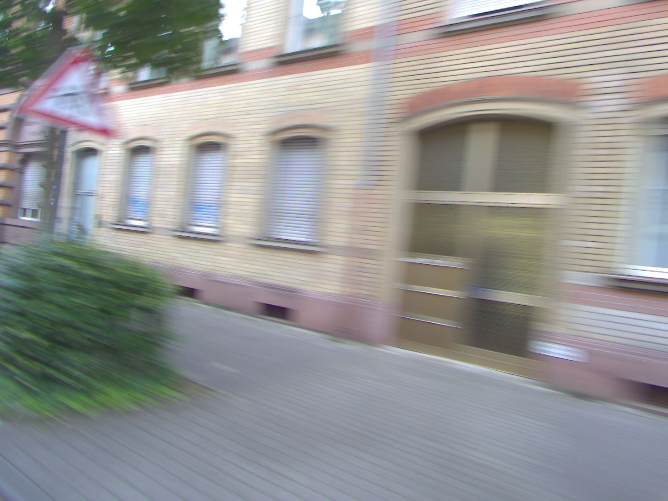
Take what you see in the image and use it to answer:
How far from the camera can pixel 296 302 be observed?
23.7ft

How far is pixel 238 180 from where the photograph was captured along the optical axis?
8.31 m

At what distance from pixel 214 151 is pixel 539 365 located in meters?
7.30

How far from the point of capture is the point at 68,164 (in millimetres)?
11622

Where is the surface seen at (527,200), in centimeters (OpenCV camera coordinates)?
(268, -66, 567)

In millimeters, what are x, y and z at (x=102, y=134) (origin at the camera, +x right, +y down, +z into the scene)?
(-2164, -1047, 3907)

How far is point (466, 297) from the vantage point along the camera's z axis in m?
5.93

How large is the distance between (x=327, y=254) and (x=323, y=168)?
4.81ft

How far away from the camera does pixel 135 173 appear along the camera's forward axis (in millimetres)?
10375

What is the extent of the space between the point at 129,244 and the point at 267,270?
172 inches

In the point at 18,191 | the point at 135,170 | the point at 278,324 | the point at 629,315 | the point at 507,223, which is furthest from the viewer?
the point at 18,191

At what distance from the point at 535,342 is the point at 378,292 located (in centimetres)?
230

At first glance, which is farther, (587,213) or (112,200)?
(112,200)

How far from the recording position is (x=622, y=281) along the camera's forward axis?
4.83 m

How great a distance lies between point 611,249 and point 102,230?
1094 centimetres

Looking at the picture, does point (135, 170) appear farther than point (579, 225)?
Yes

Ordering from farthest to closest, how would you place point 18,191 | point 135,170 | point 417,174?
1. point 18,191
2. point 135,170
3. point 417,174

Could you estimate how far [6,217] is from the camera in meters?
13.9

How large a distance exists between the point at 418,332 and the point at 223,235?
4.36m

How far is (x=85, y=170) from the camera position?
456 inches

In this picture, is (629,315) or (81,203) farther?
(81,203)

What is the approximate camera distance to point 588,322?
504 cm

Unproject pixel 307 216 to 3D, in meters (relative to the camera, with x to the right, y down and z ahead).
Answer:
(-0.48, -0.60, 7.56)
